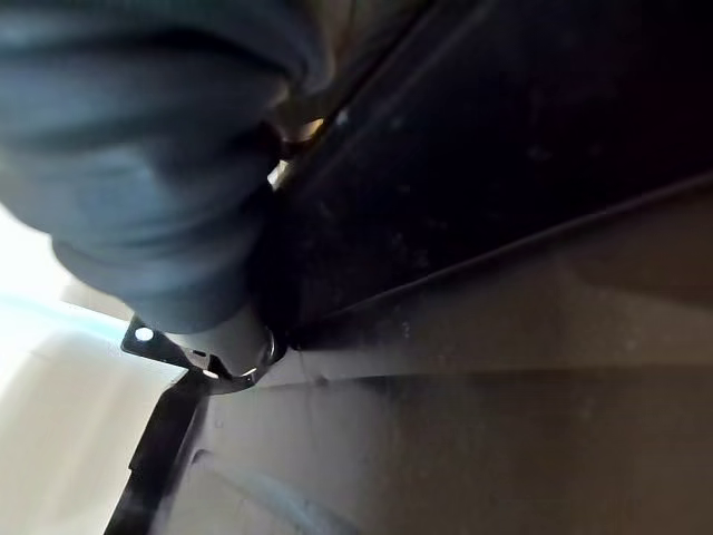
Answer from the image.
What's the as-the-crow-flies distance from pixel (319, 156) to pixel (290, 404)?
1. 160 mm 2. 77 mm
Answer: 2.
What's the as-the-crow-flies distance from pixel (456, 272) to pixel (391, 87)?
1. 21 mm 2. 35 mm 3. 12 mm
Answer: 2.
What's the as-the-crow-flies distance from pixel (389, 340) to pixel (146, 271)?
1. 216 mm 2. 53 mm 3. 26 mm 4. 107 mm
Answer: 2.
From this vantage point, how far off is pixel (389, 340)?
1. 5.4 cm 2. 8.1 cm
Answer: 2.
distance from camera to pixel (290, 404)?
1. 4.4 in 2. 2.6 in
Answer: 1.
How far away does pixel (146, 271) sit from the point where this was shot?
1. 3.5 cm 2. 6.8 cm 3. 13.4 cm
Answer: 2.
